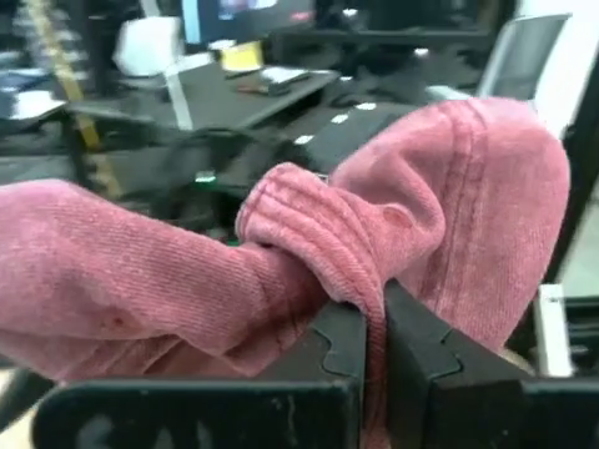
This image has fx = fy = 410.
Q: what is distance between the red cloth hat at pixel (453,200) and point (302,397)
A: roughly 9.4 cm
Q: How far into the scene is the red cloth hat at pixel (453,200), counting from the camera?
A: roughly 11.5 cm
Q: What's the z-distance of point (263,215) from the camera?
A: roughly 10.3 cm
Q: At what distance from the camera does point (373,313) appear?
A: roughly 8.5 cm
